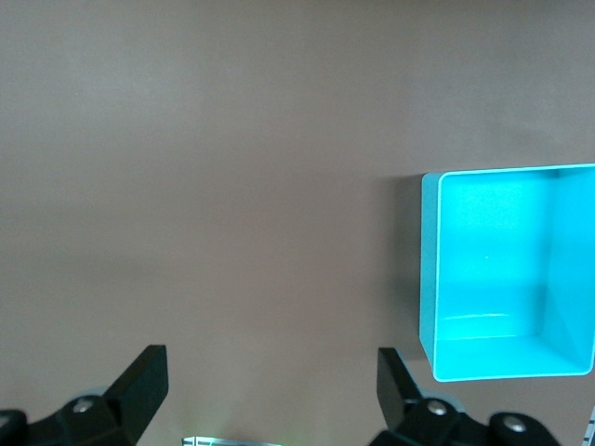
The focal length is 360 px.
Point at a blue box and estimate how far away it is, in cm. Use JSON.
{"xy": [507, 304], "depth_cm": 62.8}
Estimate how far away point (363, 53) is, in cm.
53.7
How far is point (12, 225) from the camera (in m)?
0.602
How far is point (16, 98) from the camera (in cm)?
55.5
